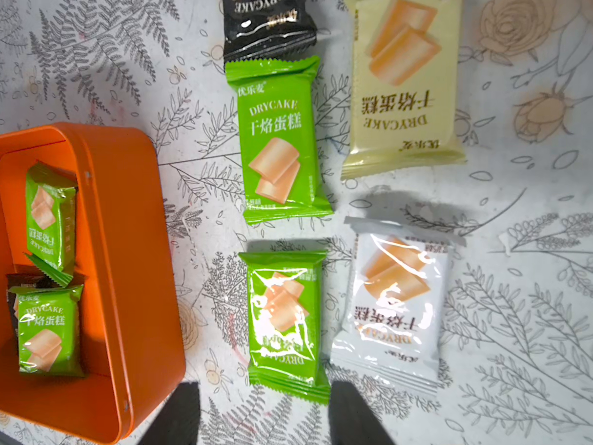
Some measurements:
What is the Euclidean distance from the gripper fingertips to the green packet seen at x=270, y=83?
About 5.3 in straight-line.
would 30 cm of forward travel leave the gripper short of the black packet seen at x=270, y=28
no
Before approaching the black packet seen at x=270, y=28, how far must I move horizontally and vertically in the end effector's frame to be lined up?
It's 0.1 in to the right and 3.6 in up in the gripper's frame.
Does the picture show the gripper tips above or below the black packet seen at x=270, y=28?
In the picture, the gripper tips are below the black packet seen at x=270, y=28.
